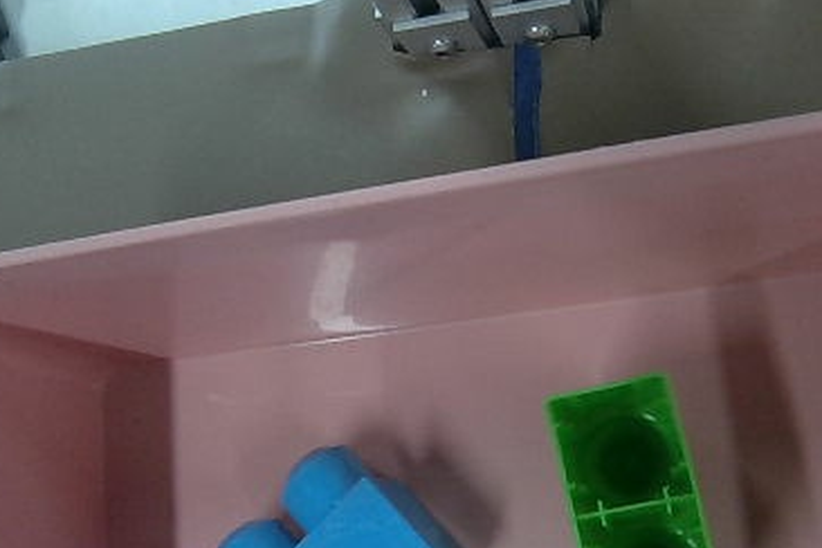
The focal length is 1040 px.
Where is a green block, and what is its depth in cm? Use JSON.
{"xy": [629, 481], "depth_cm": 27.5}
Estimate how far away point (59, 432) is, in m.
0.348
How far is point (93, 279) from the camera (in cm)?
28.0
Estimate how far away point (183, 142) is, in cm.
37.6
